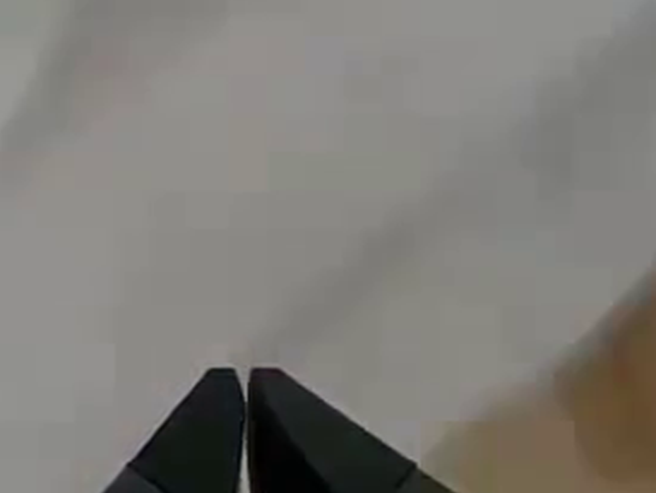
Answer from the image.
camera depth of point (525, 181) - 19.5 centimeters.
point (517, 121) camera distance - 19.7 centimeters.
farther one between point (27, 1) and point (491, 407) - Point (27, 1).
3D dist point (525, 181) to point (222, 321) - 7.9 centimeters.
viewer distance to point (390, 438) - 18.7 centimeters.
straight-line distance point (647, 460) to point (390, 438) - 5.4 centimeters.
